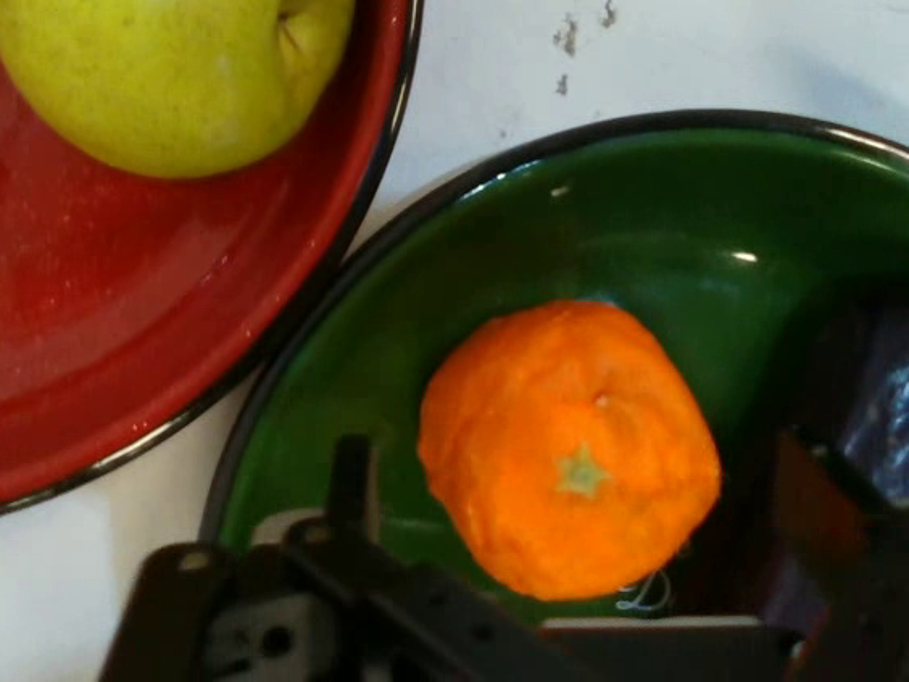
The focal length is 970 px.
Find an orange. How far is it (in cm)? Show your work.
Pixel: (569, 449)
Opposite edges: (485, 325), (648, 576)
Span in the image = sqrt((648 - 485)**2 + (576 - 325)**2) = 299 px
True span ~ 6.1 cm
Depth = focal length * true span / span in the image = 970 * 6.1 / 299 = 19.8 cm
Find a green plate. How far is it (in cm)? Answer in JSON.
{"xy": [363, 374], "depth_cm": 22.9}
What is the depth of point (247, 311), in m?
0.211
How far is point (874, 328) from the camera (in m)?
0.214
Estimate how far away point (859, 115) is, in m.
0.243
